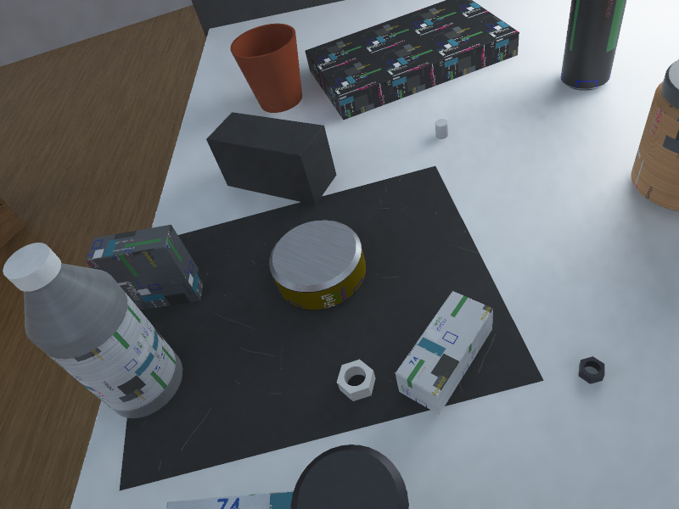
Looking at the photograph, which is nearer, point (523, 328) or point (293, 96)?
point (523, 328)

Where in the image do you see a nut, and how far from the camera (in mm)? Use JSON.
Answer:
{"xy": [354, 371], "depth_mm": 411}

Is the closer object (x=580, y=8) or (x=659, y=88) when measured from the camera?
(x=659, y=88)

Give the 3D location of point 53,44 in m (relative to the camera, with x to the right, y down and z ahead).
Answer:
(-1.821, -1.339, 3.313)

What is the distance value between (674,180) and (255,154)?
0.38 m

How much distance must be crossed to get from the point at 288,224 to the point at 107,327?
0.760ft

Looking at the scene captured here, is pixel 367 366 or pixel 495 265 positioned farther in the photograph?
pixel 495 265

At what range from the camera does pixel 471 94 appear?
2.089 feet

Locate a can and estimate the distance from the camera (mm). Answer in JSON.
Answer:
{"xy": [318, 265], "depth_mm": 453}

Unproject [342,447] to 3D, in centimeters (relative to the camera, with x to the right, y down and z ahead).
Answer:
(0.1, 9.1, 24.6)

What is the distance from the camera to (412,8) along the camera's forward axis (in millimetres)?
818

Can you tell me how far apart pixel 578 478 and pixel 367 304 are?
0.673 ft

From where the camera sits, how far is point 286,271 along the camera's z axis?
17.92 inches

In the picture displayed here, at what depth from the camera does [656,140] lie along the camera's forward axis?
0.43m

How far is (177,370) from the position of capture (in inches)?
17.32

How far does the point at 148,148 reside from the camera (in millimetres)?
2354

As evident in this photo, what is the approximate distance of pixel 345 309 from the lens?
1.510ft

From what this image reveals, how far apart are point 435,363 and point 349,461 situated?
0.15 m

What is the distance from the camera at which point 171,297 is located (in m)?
0.49
